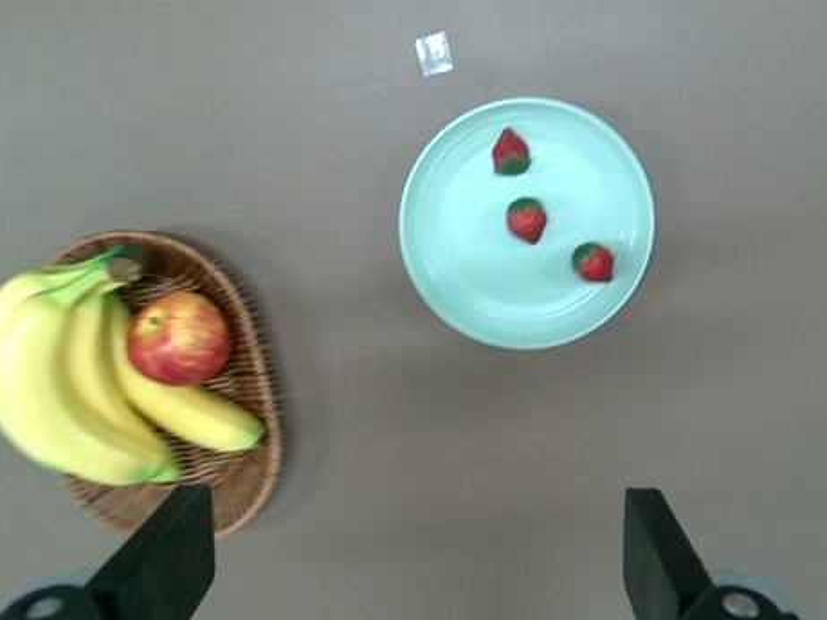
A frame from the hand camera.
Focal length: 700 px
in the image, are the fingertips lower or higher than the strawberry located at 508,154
lower
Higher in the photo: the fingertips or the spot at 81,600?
the fingertips
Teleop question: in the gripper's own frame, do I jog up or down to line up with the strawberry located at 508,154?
up
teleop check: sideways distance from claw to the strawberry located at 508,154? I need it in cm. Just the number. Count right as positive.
+4.3
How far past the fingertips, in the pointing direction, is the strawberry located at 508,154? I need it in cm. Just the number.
38.7
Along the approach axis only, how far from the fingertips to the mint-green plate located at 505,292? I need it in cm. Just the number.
41.2
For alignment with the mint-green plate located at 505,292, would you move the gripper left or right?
right
